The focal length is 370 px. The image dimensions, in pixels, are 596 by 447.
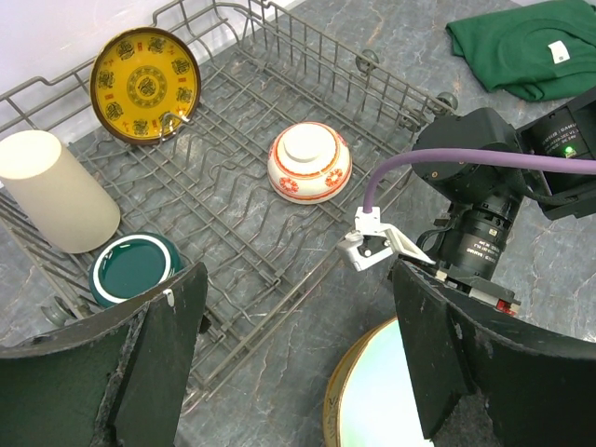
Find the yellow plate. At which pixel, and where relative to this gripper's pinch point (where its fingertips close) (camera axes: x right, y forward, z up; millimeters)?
[144, 84], offset (-207, 326, 203)

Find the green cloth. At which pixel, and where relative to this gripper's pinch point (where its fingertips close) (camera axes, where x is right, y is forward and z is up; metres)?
(517, 38), offset (0.356, 0.449, 0.327)

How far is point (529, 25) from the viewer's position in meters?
0.610

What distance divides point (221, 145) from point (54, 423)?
0.493 m

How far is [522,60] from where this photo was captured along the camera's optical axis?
577 millimetres

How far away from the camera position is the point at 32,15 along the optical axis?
1.402 feet

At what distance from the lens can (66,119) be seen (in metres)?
0.496

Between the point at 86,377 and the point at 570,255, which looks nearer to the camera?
the point at 86,377

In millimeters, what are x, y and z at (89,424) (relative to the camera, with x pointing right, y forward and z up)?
(-41, 70, -39)

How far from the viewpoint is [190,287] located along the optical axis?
0.420 ft

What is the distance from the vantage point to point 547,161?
0.194 metres

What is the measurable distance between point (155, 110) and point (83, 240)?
0.668 ft

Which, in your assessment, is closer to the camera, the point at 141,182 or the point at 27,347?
the point at 27,347

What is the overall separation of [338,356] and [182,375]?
299 millimetres

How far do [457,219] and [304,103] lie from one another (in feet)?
1.085

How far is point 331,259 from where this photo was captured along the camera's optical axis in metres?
0.445

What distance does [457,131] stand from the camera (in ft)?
0.902

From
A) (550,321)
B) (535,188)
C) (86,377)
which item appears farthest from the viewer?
(550,321)

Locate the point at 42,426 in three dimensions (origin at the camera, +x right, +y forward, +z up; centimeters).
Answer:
(-4.3, 6.0, -3.4)

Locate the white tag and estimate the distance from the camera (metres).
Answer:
(559, 52), 0.587 metres
